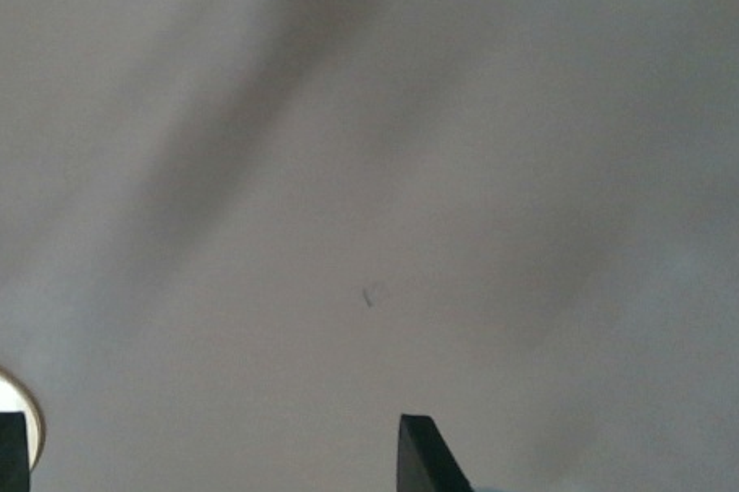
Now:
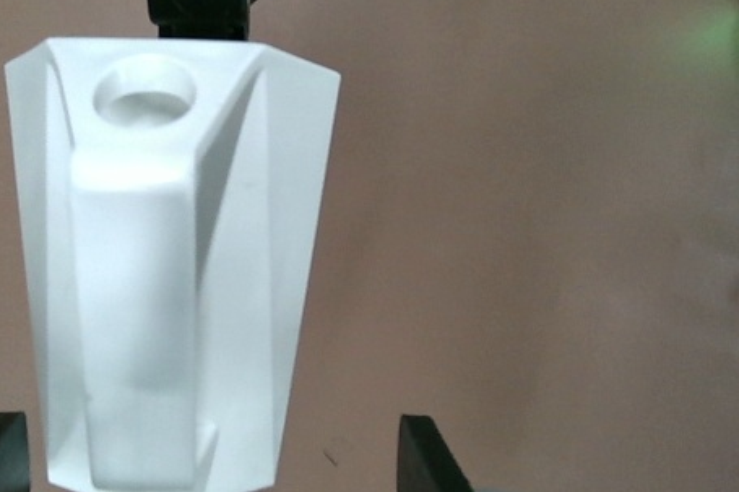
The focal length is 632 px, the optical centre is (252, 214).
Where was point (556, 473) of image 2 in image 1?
[563, 380]
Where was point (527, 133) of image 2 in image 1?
[657, 65]
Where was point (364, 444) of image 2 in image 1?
[401, 297]
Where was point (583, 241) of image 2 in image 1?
[671, 185]
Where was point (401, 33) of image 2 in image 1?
out of view
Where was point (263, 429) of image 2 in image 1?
moved
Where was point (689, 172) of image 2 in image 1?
out of view
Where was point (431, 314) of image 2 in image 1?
[502, 203]
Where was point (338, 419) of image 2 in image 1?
[385, 268]
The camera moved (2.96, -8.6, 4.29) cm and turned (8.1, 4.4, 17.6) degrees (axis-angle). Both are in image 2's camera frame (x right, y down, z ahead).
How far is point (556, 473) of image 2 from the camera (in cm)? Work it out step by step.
In image 1: (563, 380)
Lens distortion: small
Without the rotation = (563, 380) rotated by (-8.1, -4.4, -17.6) degrees = (564, 373)
Disparity in y = 373 - 473 = -100 px
Pixels from centre = 373 - 214 = 159 px
Depth = (focal length × move down - pixels from centre × move ahead) / disparity = (632 × (-8.6) - 159 × 4.29) / (-100) = (-5435.2 - 682.11) / (-100) = -6117.31 / (-100) = 61.2 cm
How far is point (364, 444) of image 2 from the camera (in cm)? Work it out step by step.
In image 1: (401, 297)
Lens distortion: small
Without the rotation = (401, 297) rotated by (-8.1, -4.4, -17.6) degrees = (386, 344)
Disparity in y = 344 - 444 = -100 px
Pixels from centre = 344 - 214 = 130 px
Depth = (focal length × move down - pixels from centre × move ahead) / disparity = (632 × (-8.6) - 130 × 4.29) / (-100) = (-5435.2 - 557.7) / (-100) = -5992.9 / (-100) = 59.9 cm
